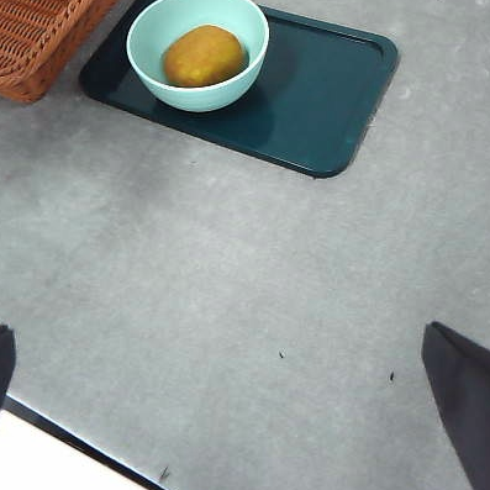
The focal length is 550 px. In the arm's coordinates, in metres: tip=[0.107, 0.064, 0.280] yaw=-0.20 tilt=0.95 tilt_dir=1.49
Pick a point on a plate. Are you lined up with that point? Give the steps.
Plate: at (320, 93)
Spot straight below the gripper: (282, 485)
Gap right in the image ≈ 0.049 m
Gap up in the image ≈ 0.313 m
Image right, in the arm's axes = (cos(yaw), sin(yaw)) = (cos(-0.20), sin(-0.20)) = (0.980, -0.199)
Image up, in the arm's axes = (-sin(yaw), cos(yaw)) = (0.199, 0.980)
Move = gap right · image right + gap up · image up = 0.049 · (0.980, -0.199) + 0.313 · (0.199, 0.980) = (0.110, 0.297) m
Target = tip + move = (0.107, 0.064) + (0.110, 0.297) = (0.217, 0.361) m
Distance to move = √(0.110² + 0.297²) = 0.317 m
Lined up (within 0.02 m)? 0.317 ≥ 0.02, so no
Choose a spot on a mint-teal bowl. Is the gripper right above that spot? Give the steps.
Mint-teal bowl: at (153, 17)
Spot straight below the gripper: (282, 485)
Gap right in the image ≈ -0.092 m
Gap up in the image ≈ 0.364 m
Image right, in the arm's axes = (cos(yaw), sin(yaw)) = (cos(-0.20), sin(-0.20)) = (0.980, -0.199)
Image up, in the arm's axes = (-sin(yaw), cos(yaw)) = (0.199, 0.980)
Move = gap right · image right + gap up · image up = -0.092 · (0.980, -0.199) + 0.364 · (0.199, 0.980) = (-0.018, 0.375) m
Target = tip + move = (0.107, 0.064) + (-0.018, 0.375) = (0.089, 0.439) m
Distance to move = √((-0.018)² + 0.375²) = 0.375 m
Lined up (within 0.02 m)? 0.375 ≥ 0.02, so no
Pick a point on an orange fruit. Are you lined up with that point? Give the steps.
Orange fruit: at (205, 54)
Spot straight below the gripper: (282, 485)
Gap right in the image ≈ -0.047 m
Gap up in the image ≈ 0.321 m
Image right, in the arm's axes = (cos(yaw), sin(yaw)) = (cos(-0.20), sin(-0.20)) = (0.980, -0.199)
Image up, in the arm's axes = (-sin(yaw), cos(yaw)) = (0.199, 0.980)
Move = gap right · image right + gap up · image up = -0.047 · (0.980, -0.199) + 0.321 · (0.199, 0.980) = (0.018, 0.324) m
Target = tip + move = (0.107, 0.064) + (0.018, 0.324) = (0.125, 0.388) m
Distance to move = √(0.018² + 0.324²) = 0.324 m
Lined up (within 0.02 m)? 0.324 ≥ 0.02, so no
